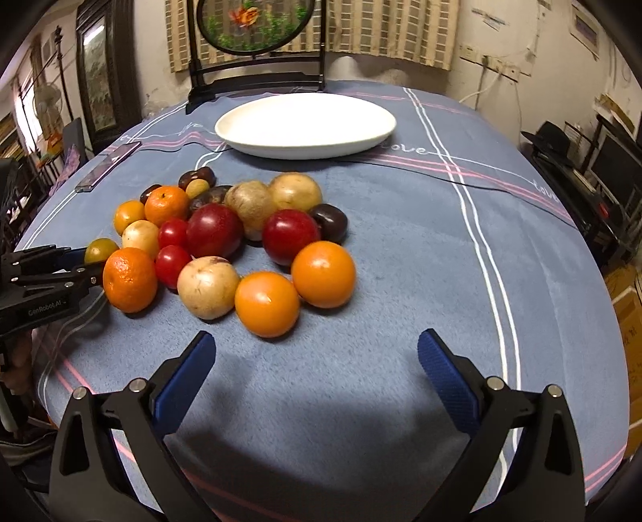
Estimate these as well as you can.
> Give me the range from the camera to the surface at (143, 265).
133 millimetres.
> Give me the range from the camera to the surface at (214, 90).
498 millimetres.
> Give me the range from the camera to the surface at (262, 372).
121 millimetres.
